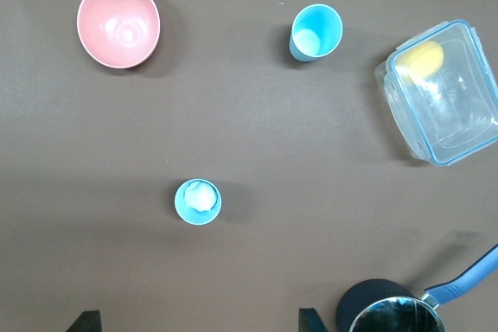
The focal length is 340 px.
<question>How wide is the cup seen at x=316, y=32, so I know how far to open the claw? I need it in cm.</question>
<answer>8.5 cm</answer>
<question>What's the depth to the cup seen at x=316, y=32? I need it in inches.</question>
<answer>22.3 in</answer>
